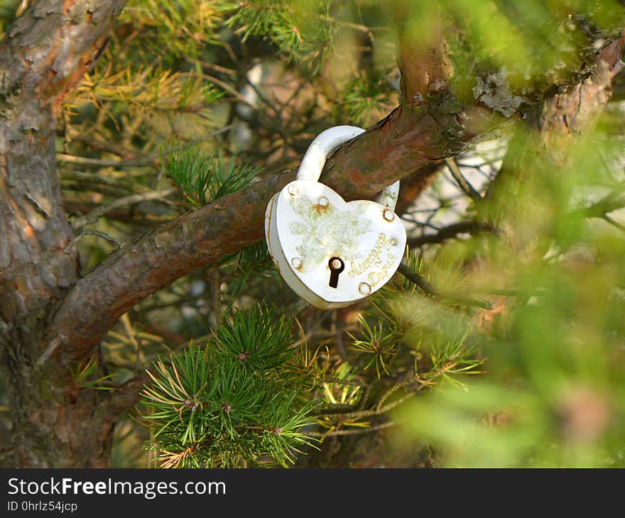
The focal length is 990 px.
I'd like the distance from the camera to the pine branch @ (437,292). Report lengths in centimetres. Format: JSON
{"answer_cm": 67.0}

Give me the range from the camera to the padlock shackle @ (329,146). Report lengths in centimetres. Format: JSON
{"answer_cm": 60.8}

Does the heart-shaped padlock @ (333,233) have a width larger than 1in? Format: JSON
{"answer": true}

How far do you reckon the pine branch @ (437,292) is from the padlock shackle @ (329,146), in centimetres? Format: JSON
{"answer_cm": 13.3}

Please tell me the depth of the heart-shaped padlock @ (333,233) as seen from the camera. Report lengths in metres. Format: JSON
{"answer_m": 0.576}

